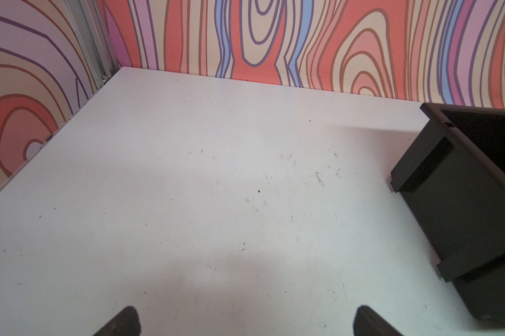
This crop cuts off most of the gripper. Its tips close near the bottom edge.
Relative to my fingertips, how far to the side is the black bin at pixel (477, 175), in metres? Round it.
right by 0.17 m

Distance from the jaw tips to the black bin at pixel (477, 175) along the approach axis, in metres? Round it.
0.09 m

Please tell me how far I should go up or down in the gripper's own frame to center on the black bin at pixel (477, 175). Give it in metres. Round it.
up by 0.03 m

